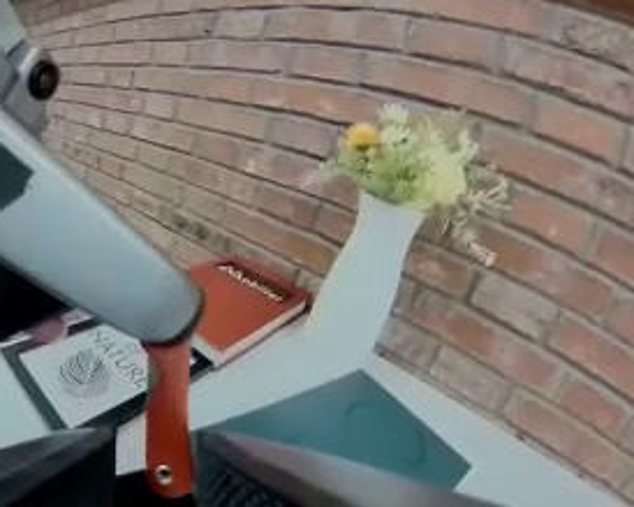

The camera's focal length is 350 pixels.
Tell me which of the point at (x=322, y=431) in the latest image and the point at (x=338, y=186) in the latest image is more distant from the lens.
the point at (x=338, y=186) in the latest image
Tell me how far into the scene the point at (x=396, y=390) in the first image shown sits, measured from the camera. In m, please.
0.516 m
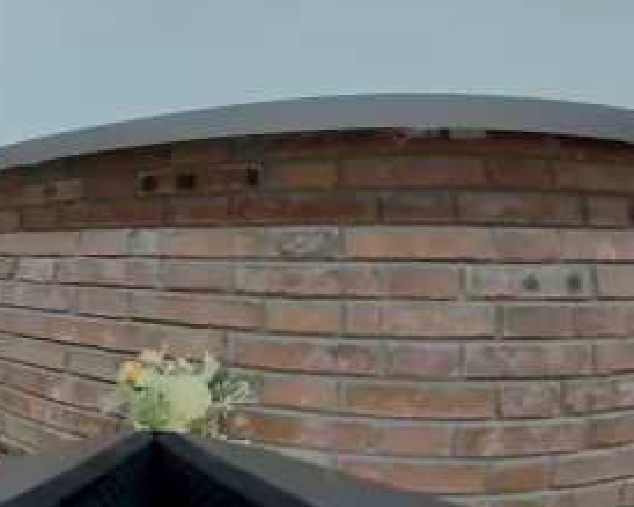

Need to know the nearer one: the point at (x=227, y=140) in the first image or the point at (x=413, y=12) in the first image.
the point at (x=413, y=12) in the first image
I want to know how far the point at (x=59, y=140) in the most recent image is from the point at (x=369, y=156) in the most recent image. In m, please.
0.535 m
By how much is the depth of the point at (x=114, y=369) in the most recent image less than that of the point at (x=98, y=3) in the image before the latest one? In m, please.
0.201 m
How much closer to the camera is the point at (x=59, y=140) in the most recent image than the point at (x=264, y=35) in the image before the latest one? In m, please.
0.092 m
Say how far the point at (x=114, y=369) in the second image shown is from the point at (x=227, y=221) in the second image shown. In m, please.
0.336 m
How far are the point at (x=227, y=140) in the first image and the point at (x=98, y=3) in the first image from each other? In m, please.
0.636 m
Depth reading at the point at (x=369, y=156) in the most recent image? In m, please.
0.604 m
